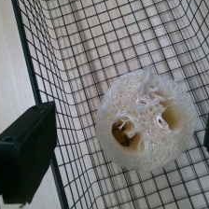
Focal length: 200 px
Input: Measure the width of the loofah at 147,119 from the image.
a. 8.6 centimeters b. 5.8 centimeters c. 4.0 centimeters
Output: b
